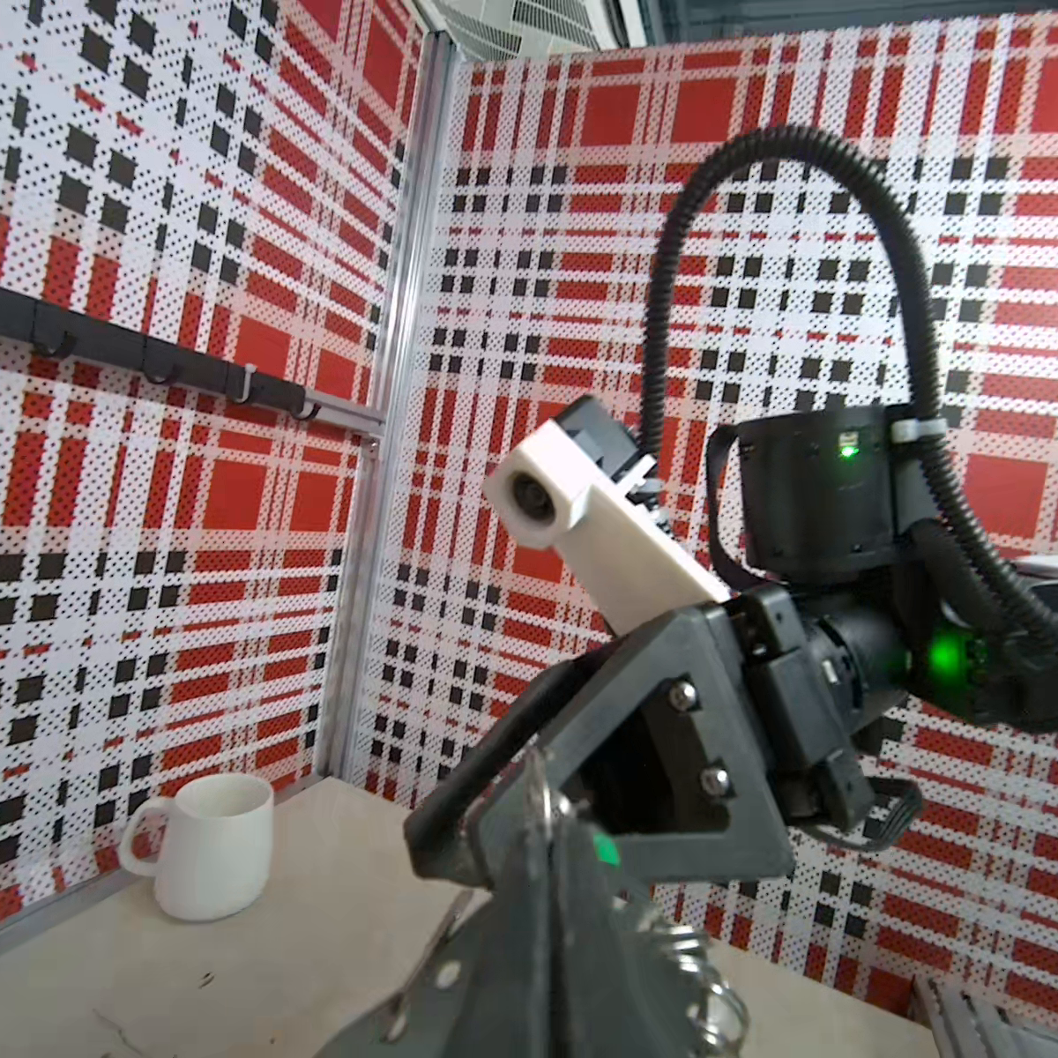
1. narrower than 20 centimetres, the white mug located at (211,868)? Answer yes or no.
Yes
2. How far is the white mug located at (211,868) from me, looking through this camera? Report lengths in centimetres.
51.4 centimetres
